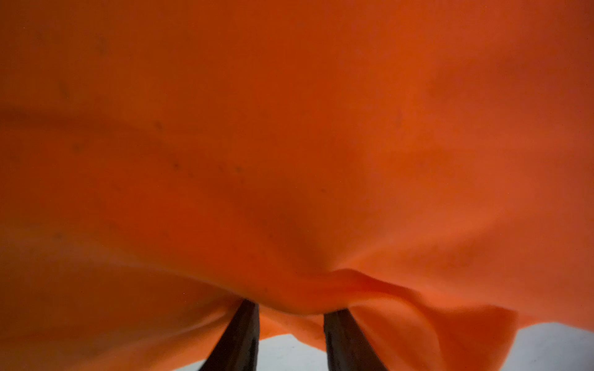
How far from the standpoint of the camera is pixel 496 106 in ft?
0.181

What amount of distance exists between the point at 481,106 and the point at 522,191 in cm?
3.2

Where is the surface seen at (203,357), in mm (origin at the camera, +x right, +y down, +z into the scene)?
(-44, 79, 100)

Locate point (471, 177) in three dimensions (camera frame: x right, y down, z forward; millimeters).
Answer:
(54, -2, 63)

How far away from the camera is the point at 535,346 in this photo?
0.502 ft

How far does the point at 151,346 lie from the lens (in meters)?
0.089

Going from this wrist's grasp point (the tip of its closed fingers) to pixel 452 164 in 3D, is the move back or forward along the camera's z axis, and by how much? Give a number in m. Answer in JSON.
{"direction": "back", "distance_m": 0.033}

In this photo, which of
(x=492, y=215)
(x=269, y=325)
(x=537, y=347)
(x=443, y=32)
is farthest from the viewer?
(x=537, y=347)

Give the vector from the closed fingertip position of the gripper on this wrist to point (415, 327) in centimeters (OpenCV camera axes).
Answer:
(6.2, 1.9, 1.1)

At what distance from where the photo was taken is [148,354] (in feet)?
0.302

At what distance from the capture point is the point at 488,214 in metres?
0.070

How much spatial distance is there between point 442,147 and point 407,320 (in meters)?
0.086

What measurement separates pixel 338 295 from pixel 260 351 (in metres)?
0.069

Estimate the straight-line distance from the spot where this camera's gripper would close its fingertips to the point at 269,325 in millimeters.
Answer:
24

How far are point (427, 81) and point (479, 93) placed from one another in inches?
0.56

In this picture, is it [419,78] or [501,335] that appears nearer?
[419,78]

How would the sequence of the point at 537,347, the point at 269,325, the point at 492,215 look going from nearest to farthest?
the point at 492,215, the point at 269,325, the point at 537,347

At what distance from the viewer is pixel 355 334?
0.220ft

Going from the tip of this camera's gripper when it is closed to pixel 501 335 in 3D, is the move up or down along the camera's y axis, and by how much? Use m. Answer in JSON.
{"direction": "down", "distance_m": 0.027}

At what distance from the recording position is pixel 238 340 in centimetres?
6.6

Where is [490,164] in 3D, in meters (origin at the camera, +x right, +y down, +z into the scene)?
(0.058, -0.005, 0.062)

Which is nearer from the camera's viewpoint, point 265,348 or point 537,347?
point 265,348

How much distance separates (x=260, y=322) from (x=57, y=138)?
100mm

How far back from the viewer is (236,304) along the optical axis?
8.6cm

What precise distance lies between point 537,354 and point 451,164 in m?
0.213

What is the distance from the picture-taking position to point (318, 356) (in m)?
0.124
